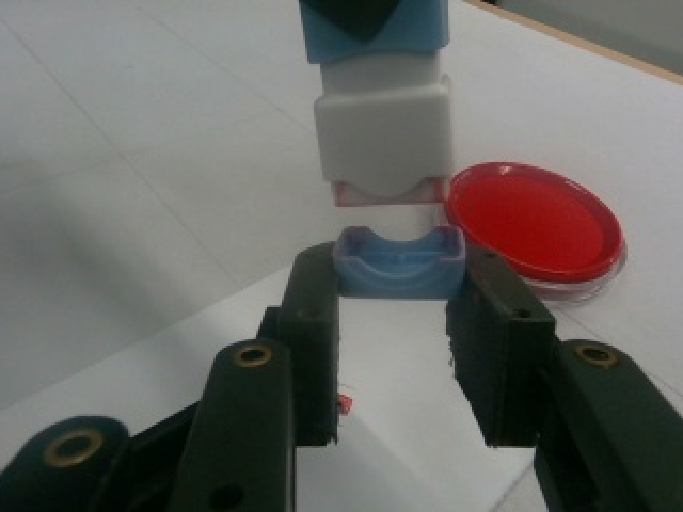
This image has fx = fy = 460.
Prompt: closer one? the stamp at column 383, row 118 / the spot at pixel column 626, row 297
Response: the stamp at column 383, row 118

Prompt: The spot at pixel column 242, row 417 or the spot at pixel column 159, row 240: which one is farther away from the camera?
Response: the spot at pixel column 159, row 240

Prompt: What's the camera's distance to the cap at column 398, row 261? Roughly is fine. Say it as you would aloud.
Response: eight centimetres

